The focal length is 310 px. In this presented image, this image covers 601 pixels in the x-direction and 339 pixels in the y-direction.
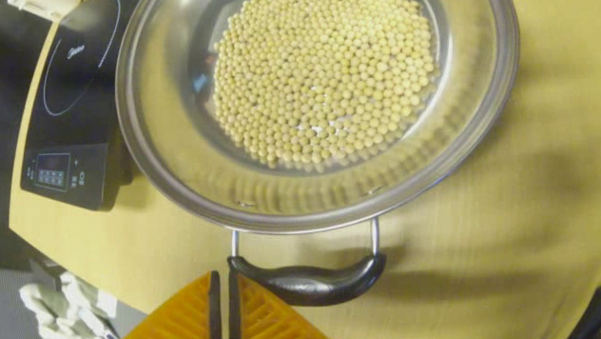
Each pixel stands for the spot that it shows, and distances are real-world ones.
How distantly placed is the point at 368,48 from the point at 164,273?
0.283m

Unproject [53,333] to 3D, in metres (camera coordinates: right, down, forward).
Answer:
(-0.763, 0.663, 0.626)

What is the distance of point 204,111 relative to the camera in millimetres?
235

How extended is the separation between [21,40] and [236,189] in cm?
88.3

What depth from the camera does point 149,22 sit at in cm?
20.3

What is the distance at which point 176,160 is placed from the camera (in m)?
0.194

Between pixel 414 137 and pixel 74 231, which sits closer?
pixel 414 137

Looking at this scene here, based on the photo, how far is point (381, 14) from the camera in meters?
0.196

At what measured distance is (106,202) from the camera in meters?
0.240

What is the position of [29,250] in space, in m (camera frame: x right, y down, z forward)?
(-0.801, 0.309, 0.626)

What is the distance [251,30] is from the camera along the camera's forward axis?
233mm

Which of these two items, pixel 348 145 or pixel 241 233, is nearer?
pixel 348 145

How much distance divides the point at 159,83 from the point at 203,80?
0.133 feet

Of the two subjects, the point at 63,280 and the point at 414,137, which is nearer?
the point at 414,137

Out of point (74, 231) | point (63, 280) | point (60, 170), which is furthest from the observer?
point (63, 280)

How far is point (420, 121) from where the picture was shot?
18.1cm

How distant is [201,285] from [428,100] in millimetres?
175

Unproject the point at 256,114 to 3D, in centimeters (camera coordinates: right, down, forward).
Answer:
(-3.3, -4.7, 22.7)

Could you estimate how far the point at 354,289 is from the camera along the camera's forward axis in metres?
0.142

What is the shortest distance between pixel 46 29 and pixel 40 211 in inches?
24.95

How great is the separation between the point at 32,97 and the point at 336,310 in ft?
2.403

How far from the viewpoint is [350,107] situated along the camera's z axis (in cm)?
20.3

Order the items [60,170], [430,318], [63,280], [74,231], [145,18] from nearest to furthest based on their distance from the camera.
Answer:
[430,318] < [145,18] < [60,170] < [74,231] < [63,280]
